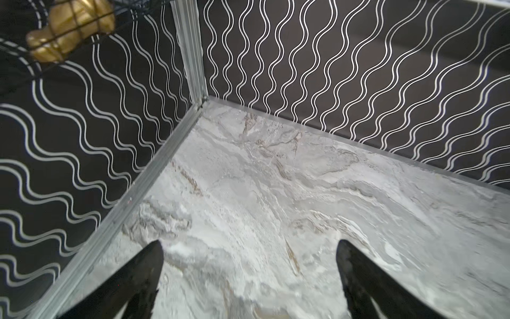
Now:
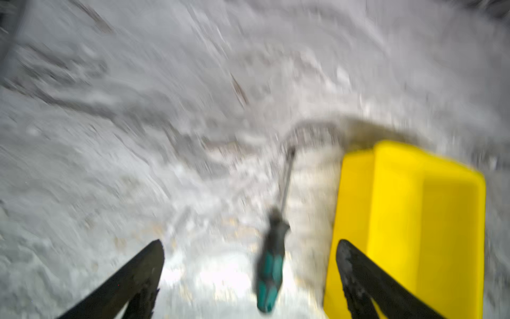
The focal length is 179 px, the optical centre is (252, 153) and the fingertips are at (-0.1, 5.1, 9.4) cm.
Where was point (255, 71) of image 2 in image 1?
[306, 238]
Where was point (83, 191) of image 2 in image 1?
out of view
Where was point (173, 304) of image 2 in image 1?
out of view
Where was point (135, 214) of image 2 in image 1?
out of view
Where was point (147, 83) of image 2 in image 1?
[217, 240]
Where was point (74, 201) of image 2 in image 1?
out of view
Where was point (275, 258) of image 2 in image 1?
out of view
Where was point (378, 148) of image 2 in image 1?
out of view
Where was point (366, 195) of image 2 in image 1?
out of view
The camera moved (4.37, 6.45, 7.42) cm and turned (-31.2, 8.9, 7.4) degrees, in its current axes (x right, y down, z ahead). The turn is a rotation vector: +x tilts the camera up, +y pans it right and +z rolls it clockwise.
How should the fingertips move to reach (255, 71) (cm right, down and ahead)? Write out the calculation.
Same point in image 1: (306, 238)
Lens distortion: small, but non-square pixels can throw off triangulation
Depth ≈ 28.3 cm
Right of the camera ≈ 0.6 cm
Down from the camera ≈ -12.2 cm
Offset = (right, down, depth) - fingertips = (0.6, -12.2, 28.3) - (-0.1, 5.1, 9.4) = (0.7, -17.3, 18.9) cm
If I closed now, would that point be between the fingertips? no
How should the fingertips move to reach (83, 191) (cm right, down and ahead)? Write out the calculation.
Same point in image 1: out of view, so can't triangulate
Depth ≈ 22.2 cm
Right of the camera ≈ -21.1 cm
Down from the camera ≈ 4.5 cm
Offset = (right, down, depth) - fingertips = (-21.1, 4.5, 22.2) - (-0.1, 5.1, 9.4) = (-21.0, -0.6, 12.8) cm
If I closed now, would that point be between the fingertips? no
